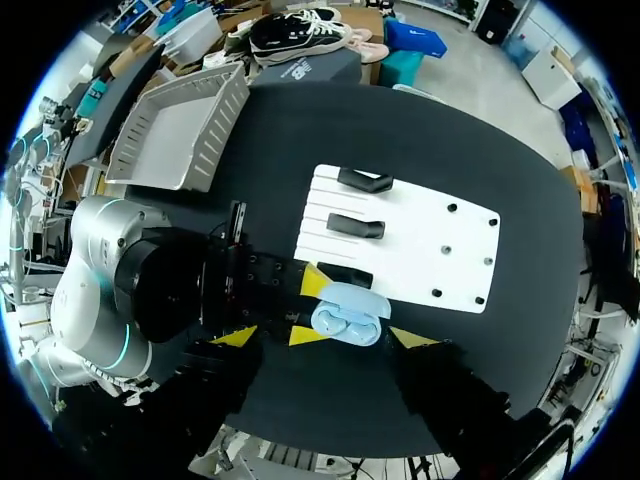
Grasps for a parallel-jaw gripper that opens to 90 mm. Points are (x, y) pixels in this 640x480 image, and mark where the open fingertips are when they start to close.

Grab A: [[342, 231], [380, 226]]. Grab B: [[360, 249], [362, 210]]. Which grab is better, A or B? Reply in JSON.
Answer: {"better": "B", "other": "finger_hits_object"}

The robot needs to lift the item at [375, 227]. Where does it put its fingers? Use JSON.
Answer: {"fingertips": [[351, 244], [357, 212]]}

